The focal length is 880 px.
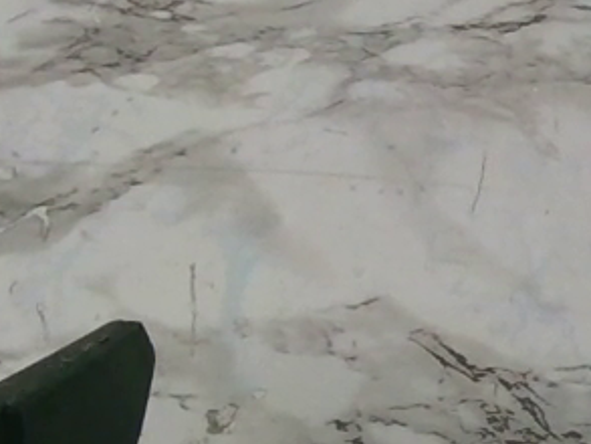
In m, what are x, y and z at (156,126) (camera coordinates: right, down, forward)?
(-0.040, -0.028, 0.268)

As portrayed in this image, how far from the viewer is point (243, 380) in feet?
0.721

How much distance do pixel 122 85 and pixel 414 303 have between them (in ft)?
0.385

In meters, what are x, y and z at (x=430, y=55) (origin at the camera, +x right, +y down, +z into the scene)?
(0.042, -0.052, 0.269)

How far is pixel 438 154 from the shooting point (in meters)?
0.248

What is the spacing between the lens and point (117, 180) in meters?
0.259

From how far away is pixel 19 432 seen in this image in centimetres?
10.9

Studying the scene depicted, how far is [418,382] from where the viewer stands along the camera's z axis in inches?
8.35

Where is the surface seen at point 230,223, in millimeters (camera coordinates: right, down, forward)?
(-17, 0, 246)

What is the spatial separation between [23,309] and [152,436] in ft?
0.171

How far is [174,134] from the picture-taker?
0.266 meters

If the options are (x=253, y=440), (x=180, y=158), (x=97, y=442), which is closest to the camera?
(x=97, y=442)

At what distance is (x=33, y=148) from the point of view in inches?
10.62

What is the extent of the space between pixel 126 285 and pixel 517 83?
127 mm

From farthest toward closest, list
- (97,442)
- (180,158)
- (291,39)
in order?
(291,39)
(180,158)
(97,442)

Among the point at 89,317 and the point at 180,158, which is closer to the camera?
the point at 89,317

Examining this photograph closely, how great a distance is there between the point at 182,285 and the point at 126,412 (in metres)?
0.095

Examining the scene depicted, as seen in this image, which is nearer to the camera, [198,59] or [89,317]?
[89,317]

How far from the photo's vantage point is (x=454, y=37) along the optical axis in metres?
0.272

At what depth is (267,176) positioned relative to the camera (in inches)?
9.94

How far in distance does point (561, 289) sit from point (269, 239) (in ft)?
0.260

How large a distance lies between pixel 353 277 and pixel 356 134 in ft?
0.157

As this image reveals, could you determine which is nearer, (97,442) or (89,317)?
(97,442)
